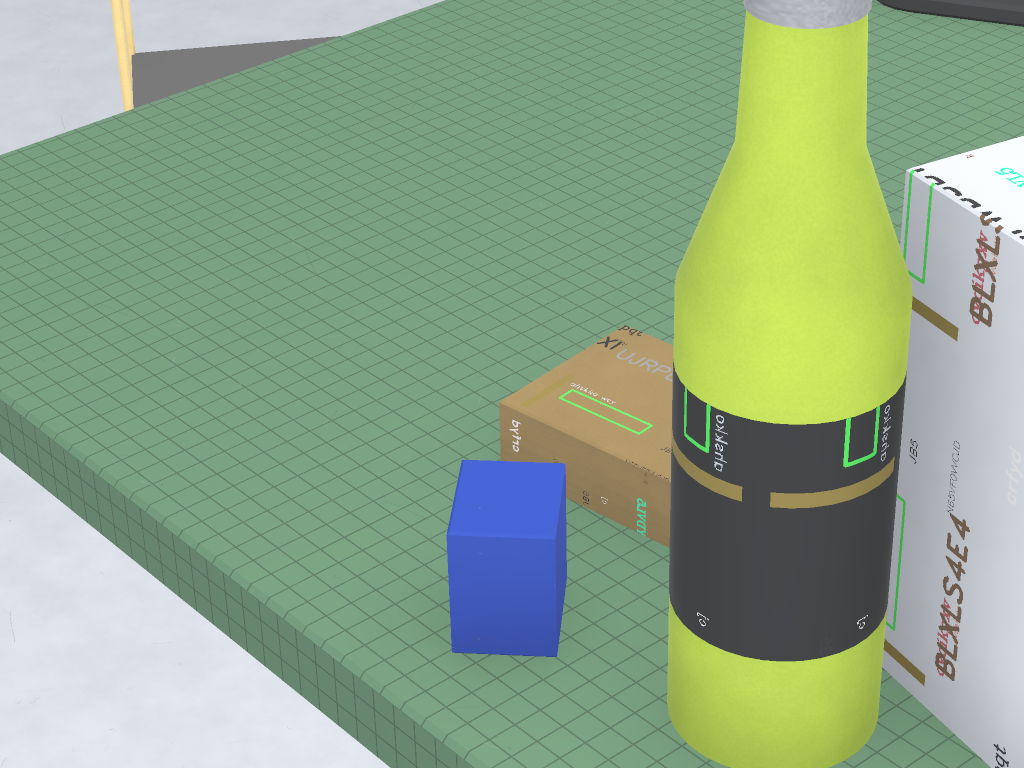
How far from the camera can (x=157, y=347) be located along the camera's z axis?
827 millimetres

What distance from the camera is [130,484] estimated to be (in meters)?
0.753

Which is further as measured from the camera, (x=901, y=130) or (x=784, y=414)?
(x=901, y=130)

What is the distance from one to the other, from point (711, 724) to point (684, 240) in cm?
30.1

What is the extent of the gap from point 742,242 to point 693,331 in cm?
2.8

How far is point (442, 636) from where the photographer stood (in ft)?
2.234

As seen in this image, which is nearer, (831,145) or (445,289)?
(831,145)

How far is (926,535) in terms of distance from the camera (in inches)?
24.50

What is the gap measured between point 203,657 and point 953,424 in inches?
54.29

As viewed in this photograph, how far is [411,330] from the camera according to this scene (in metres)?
0.833

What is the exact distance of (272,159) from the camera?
95.5 centimetres

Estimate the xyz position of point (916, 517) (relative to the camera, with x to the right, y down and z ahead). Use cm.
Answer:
(11.1, 3.7, 62.4)

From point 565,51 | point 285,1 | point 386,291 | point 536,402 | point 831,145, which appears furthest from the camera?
point 285,1

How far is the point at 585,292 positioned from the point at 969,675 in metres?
0.276

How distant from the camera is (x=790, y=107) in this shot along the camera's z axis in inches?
21.10

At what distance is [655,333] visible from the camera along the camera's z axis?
82.8cm

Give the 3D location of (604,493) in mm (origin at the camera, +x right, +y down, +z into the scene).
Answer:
(29, 35, 725)
